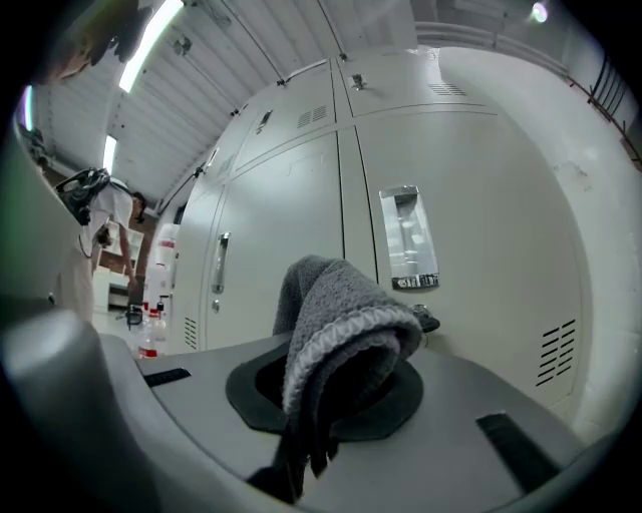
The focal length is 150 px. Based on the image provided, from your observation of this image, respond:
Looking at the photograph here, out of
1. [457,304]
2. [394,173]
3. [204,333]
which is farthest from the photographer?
[204,333]

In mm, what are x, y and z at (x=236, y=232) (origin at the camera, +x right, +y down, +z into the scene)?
(-154, -39, 238)

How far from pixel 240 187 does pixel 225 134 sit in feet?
1.826

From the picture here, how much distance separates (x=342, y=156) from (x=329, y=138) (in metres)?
0.058

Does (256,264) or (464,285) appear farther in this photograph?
(256,264)

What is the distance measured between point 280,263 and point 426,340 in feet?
0.565

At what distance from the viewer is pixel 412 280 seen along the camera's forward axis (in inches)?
4.75

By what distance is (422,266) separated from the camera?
0.393 feet

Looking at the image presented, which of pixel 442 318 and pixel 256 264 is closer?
pixel 442 318

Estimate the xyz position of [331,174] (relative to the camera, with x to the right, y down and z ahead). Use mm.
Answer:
(8, -107, 186)

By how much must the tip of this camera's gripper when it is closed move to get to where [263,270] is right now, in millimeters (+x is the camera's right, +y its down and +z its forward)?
(-75, -34, 85)

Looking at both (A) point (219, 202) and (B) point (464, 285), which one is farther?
(A) point (219, 202)

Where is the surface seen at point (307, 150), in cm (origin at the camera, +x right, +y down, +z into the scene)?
(-3.0, -17.3, 22.0)

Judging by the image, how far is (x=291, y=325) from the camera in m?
0.120

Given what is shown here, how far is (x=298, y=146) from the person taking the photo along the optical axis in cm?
23.4

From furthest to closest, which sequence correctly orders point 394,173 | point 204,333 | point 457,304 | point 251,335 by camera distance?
1. point 204,333
2. point 251,335
3. point 394,173
4. point 457,304

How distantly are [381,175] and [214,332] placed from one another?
0.339 metres

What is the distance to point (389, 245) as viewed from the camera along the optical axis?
0.136 metres

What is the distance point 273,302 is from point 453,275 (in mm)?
189

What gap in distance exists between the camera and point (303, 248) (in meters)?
0.174

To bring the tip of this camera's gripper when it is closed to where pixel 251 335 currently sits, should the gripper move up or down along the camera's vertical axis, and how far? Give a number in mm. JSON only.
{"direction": "down", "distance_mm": 52}

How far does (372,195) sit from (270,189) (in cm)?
16.6

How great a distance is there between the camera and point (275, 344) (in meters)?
0.081

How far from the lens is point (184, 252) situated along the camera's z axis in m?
0.334

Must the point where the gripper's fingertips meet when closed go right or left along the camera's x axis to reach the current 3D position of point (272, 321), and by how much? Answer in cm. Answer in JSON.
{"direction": "left", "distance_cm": 5.6}

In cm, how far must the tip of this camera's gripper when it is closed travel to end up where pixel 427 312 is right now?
9.3

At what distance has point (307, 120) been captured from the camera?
0.832ft
